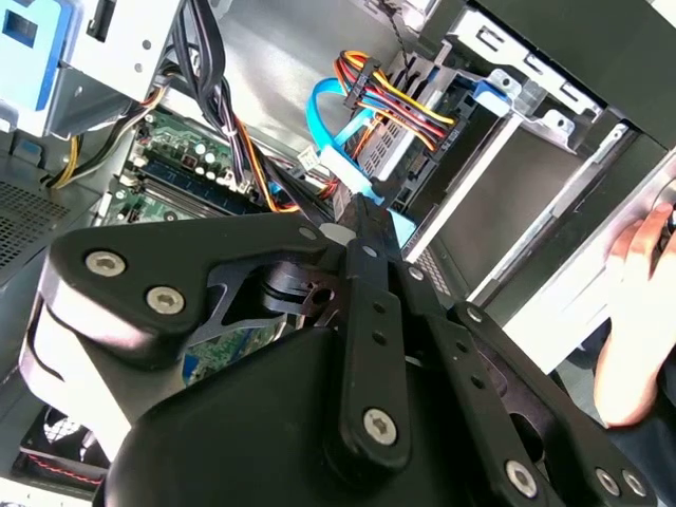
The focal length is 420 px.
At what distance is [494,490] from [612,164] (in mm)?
188

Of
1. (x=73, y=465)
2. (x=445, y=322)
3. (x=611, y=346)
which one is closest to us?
(x=445, y=322)

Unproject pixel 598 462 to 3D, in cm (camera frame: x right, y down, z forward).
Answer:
(5.3, 4.2, 8.3)

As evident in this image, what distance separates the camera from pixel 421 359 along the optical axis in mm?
98

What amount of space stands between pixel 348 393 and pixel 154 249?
46mm

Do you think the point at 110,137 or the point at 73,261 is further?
the point at 110,137

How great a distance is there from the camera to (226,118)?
0.27 m

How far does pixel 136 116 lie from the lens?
1.023 ft

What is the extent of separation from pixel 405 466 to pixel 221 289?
5.5 cm

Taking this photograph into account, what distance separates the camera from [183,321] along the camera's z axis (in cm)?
6.9

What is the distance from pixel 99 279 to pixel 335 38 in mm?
302

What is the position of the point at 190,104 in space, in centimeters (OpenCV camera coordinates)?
(-11.4, -11.5, 32.4)

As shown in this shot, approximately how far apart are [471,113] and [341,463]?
18.2 centimetres

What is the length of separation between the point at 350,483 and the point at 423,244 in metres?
0.18

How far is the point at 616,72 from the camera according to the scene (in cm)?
17.5

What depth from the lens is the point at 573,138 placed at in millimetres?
201

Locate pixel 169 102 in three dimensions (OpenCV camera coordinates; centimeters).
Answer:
(-13.1, -11.6, 32.5)

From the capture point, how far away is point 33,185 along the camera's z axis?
1.061 feet

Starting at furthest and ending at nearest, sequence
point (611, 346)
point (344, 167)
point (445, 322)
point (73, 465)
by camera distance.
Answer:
point (611, 346), point (73, 465), point (344, 167), point (445, 322)

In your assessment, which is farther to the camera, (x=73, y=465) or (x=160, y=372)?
(x=73, y=465)

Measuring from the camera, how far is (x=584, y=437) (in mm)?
88

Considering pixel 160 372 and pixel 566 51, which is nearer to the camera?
pixel 160 372

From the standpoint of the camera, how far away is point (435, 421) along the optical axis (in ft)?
0.26
